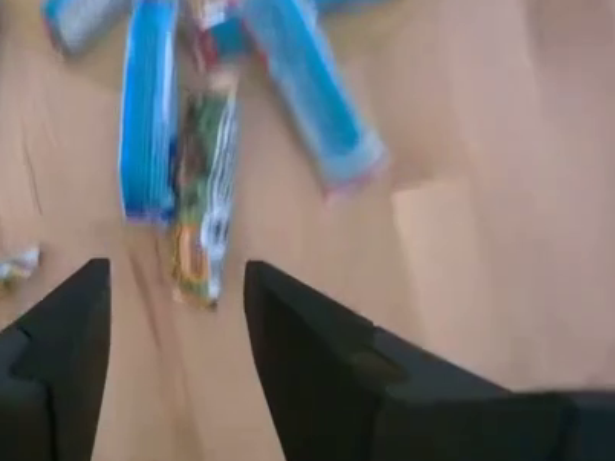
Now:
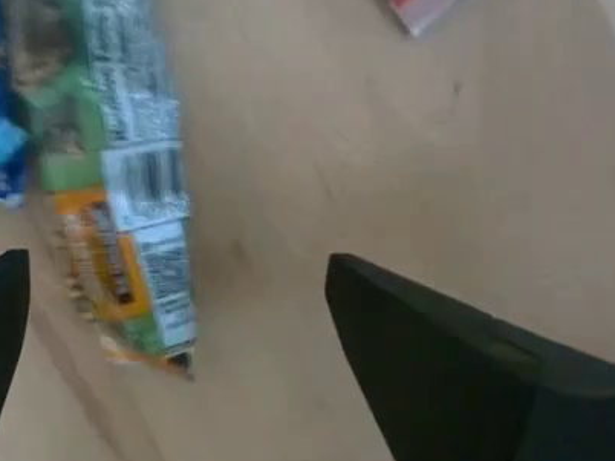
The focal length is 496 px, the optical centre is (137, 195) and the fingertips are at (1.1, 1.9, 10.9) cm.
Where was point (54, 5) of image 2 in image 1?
[201, 155]
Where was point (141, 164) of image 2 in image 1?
[215, 222]
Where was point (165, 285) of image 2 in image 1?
[214, 272]
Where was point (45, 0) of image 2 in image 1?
[198, 153]
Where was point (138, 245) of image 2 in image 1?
[208, 254]
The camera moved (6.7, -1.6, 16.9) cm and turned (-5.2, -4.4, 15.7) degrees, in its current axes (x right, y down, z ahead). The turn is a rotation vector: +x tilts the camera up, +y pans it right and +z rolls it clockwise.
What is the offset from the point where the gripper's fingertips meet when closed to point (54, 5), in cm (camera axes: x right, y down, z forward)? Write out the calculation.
In image 1: (201, 155)
Lens distortion: small
With the camera's turn undone = (201, 155) rotated by (5.2, 4.4, -15.7) degrees = (221, 87)
Parallax in x = 221 − 54 = 167 px
Pixels from centre = 221 − 137 = 84 px
Depth = (focal length × move right − pixels from centre × move ahead) ÷ parallax = (496 × 6.7 − 84 × 16.9) ÷ 167 = (3323.2 − 1419.6) ÷ 167 = 1903.6 ÷ 167 = 11.4 cm
Right of the camera = (x − centre x) × depth ÷ focal length = (54 − 137) × 11.4 ÷ 496 = -1.9 cm
Down from the camera = (y − centre y) × depth ÷ focal length = (5 − 195) × 11.4 ÷ 496 = -4.4 cm
From the fingertips = (right, down, depth) − fingertips = (-1.9, -4.4, 11.4) − (1.1, 1.9, 10.9) = (-3.0, -6.3, 0.5) cm
Would closing now pinch that exact spot? no
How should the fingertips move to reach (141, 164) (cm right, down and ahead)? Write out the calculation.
In image 1: (215, 222)
Lens distortion: small
With the camera's turn undone = (215, 222) rotated by (5.2, 4.4, -15.7) degrees = (253, 150)
Parallax in x = 253 − 141 = 112 px
Pixels from centre = 253 − 137 = 116 px
Depth = (focal length × move right − pixels from centre × move ahead) ÷ parallax = (496 × 6.7 − 116 × 16.9) ÷ 112 = (3323.2 − 1960.4) ÷ 112 = 1362.8 ÷ 112 = 12.2 cm
Right of the camera = (x − centre x) × depth ÷ focal length = (141 − 137) × 12.2 ÷ 496 = 0.1 cm
Down from the camera = (y − centre y) × depth ÷ focal length = (164 − 195) × 12.2 ÷ 496 = -0.8 cm
From the fingertips = (right, down, depth) − fingertips = (0.1, -0.8, 12.2) − (1.1, 1.9, 10.9) = (-1.0, -2.7, 1.3) cm
Would closing now pinch that exact spot? no
